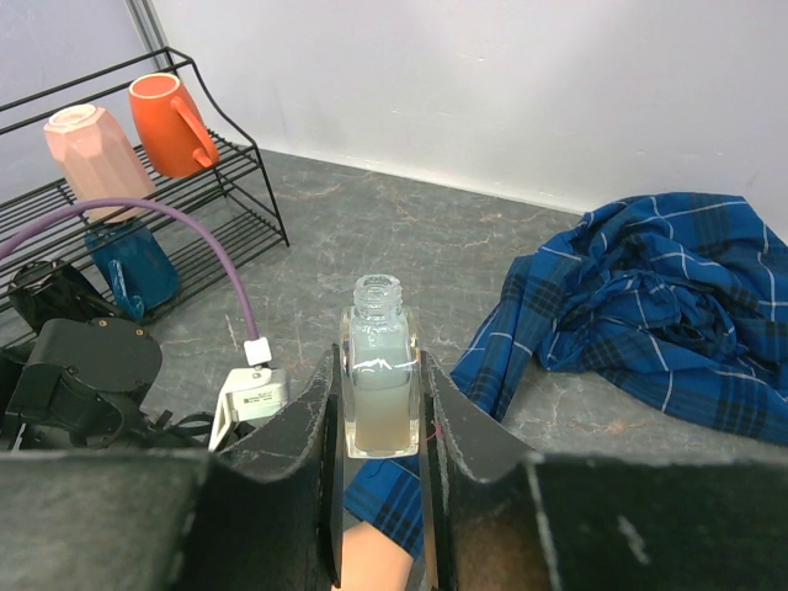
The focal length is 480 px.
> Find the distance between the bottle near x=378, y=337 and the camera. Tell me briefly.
The depth is 129 mm.
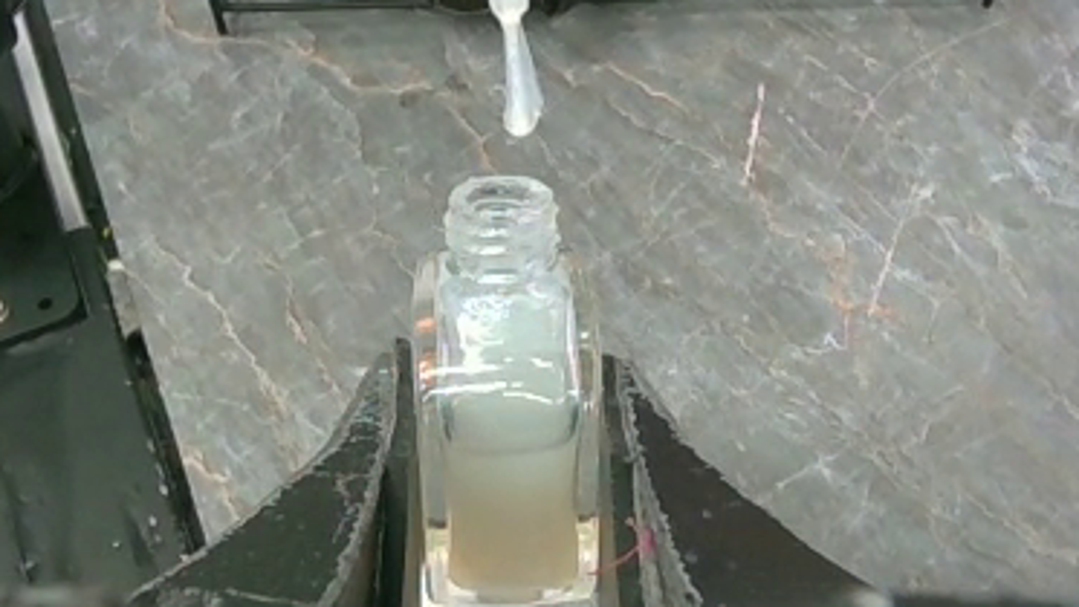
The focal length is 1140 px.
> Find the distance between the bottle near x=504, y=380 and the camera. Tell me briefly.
The depth is 120 mm.
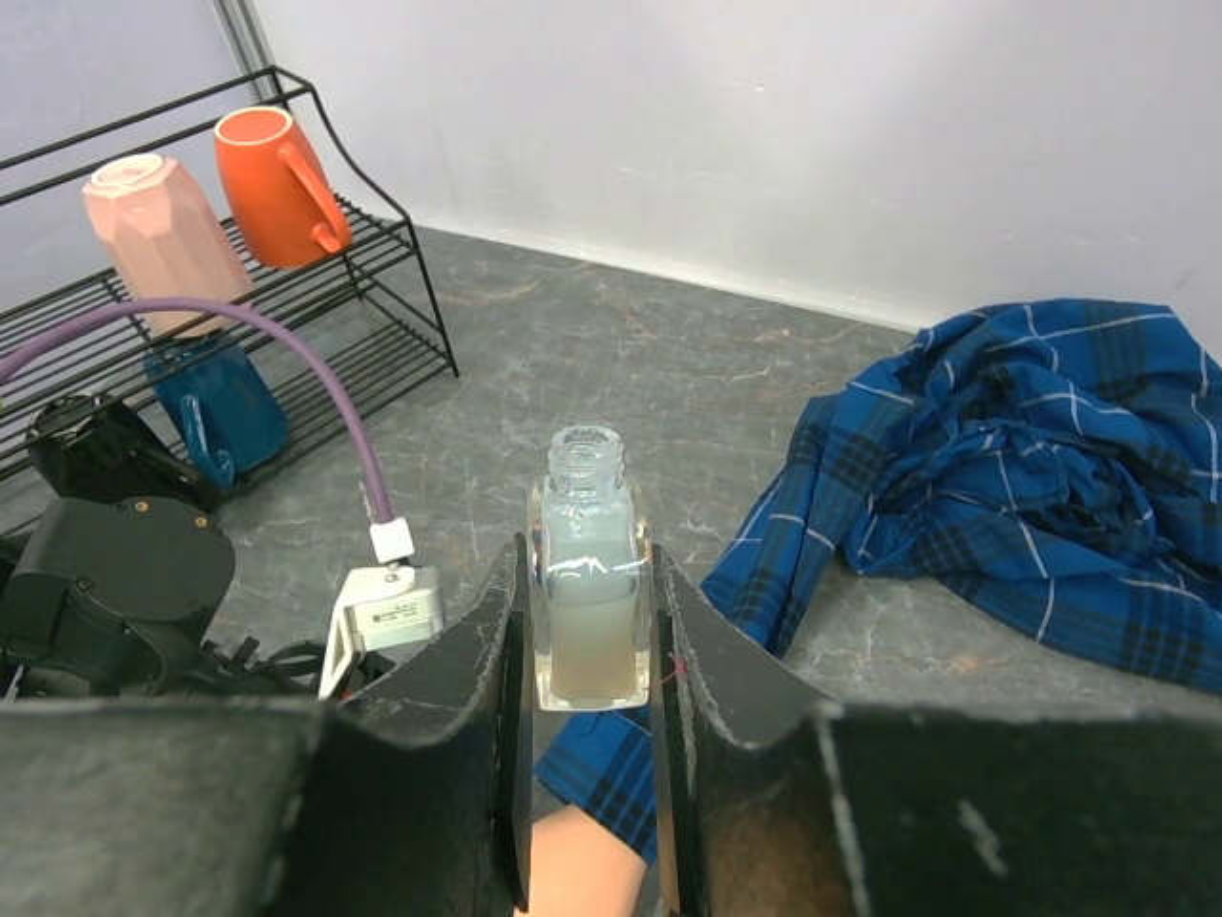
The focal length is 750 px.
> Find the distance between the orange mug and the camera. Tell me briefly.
The depth is 588 mm.
